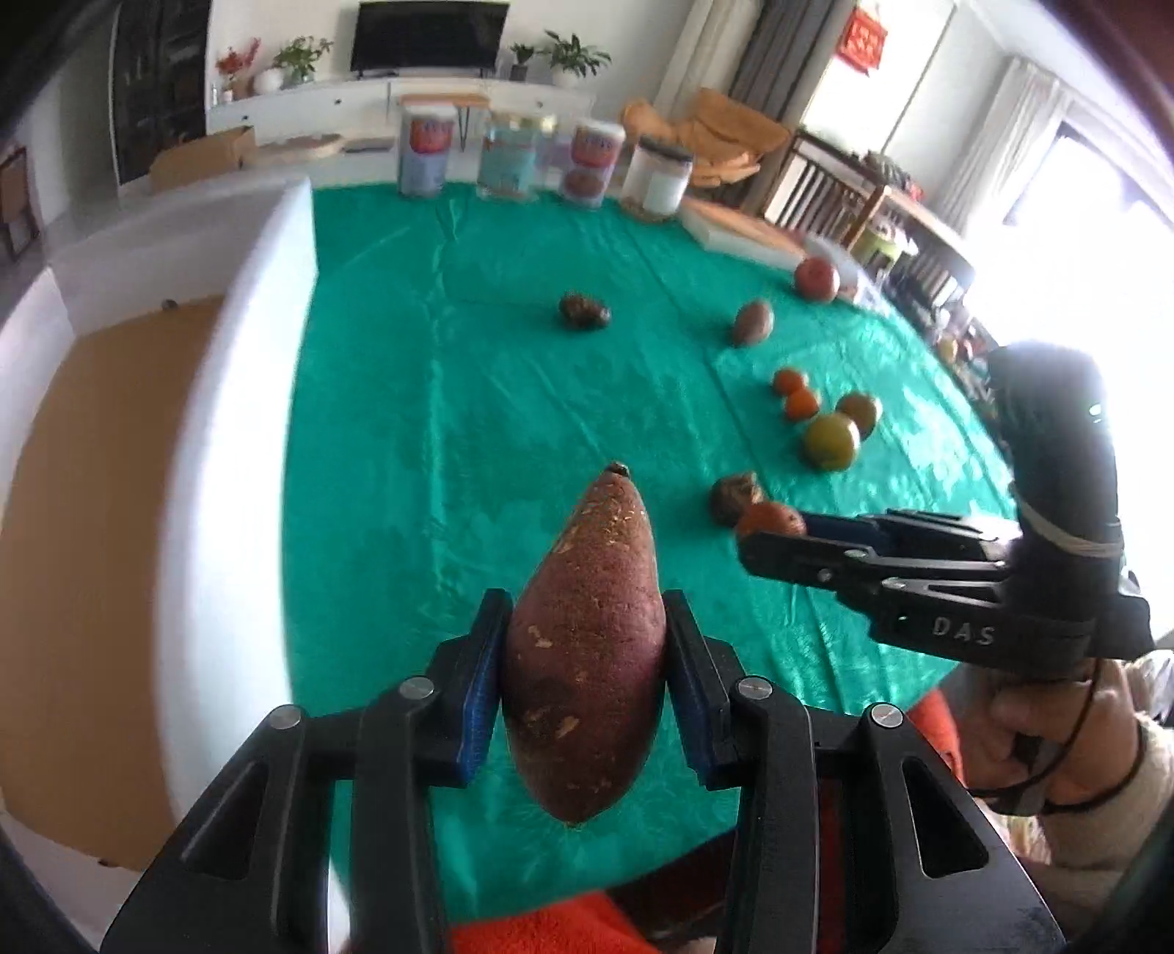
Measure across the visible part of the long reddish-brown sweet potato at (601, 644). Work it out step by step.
Physical size ≈ 3.4 cm
Opposite edges: (504, 641), (666, 647)
Size in the image = sqrt((666 - 504)^2 + (647 - 641)^2) = 162 px
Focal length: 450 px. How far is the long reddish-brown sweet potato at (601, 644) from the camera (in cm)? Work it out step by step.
Depth = focal length * physical size / size in the image = 450 * 3.4 / 162 = 9.4 cm
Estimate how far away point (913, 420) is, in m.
0.46
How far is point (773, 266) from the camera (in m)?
0.59
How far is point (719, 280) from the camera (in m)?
0.50
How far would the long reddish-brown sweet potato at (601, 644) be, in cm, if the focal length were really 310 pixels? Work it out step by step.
Depth = focal length * physical size / size in the image = 310 * 3.4 / 162 = 6.5 cm
